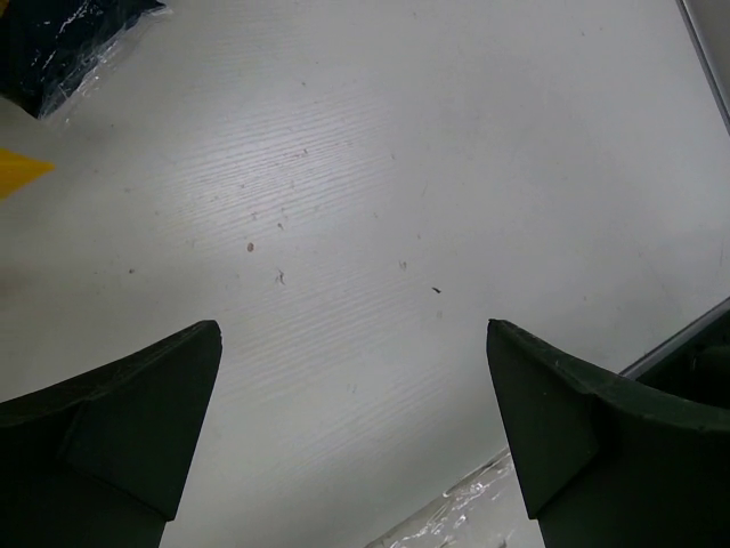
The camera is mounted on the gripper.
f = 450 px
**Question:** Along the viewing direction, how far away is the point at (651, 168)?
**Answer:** Approximately 17.8 inches.

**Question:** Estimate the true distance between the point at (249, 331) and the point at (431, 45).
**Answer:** Approximately 10.8 inches.

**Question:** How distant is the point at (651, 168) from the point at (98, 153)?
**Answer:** Approximately 19.3 inches.

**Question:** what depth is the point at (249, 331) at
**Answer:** Approximately 10.9 inches.

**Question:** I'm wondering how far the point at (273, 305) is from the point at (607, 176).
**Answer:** Approximately 13.4 inches.

